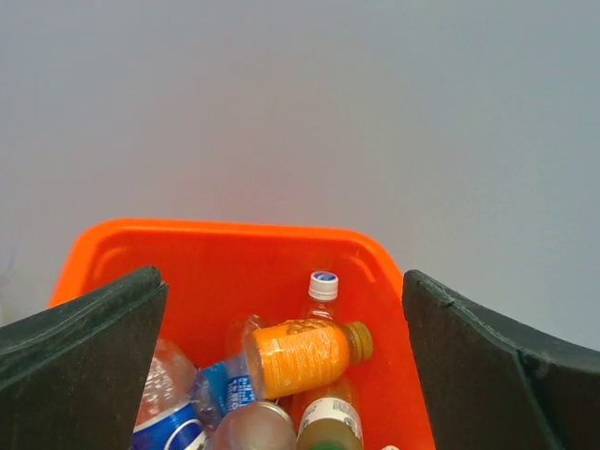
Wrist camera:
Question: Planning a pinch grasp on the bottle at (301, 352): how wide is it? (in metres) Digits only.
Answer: 0.063

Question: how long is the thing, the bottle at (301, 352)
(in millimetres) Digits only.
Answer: 121

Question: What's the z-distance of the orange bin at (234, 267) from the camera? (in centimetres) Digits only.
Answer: 41.9

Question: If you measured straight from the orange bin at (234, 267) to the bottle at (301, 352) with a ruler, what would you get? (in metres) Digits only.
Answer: 0.112

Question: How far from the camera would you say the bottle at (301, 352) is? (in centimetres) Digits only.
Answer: 36.5

